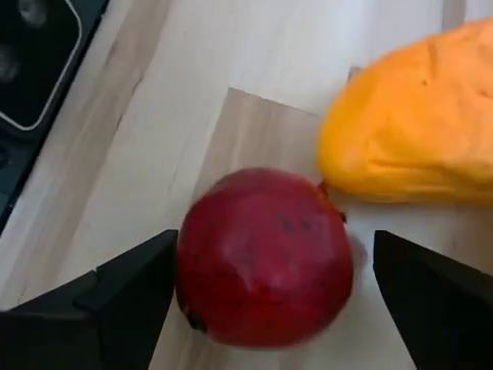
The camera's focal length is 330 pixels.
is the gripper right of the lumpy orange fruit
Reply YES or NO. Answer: NO
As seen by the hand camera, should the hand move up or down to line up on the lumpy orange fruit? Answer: up
